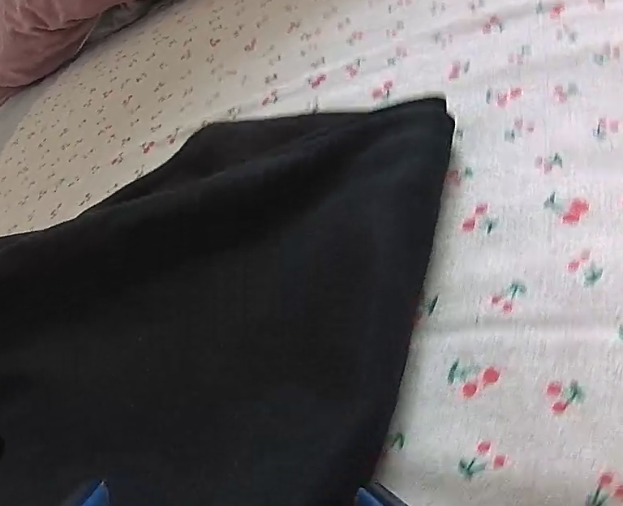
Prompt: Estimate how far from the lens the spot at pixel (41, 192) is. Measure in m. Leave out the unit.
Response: 0.543

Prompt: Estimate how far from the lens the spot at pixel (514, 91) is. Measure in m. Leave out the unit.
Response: 0.270

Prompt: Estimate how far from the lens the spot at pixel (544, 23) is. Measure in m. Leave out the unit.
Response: 0.293

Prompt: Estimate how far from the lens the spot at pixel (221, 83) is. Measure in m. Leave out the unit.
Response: 0.468

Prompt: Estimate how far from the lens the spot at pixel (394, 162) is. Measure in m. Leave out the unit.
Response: 0.255

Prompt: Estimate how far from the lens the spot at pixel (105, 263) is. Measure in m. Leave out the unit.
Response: 0.316

